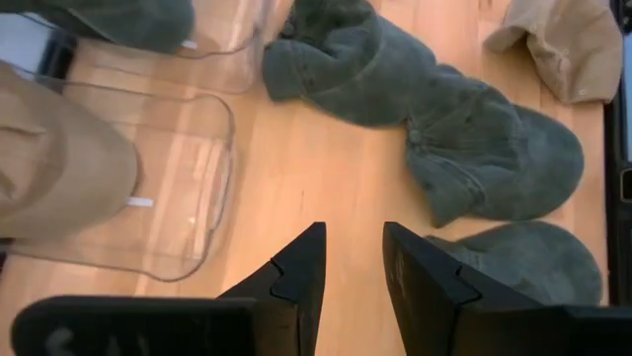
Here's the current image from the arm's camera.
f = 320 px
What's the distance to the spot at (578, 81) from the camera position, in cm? 42.5 centimeters.
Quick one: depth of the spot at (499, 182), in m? 0.364 meters.
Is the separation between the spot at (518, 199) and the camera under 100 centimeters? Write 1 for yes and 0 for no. 1
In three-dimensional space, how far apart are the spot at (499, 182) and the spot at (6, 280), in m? 0.556 meters.
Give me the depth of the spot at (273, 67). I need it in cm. 36.9 centimeters.
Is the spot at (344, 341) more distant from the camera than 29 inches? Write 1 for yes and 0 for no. 0
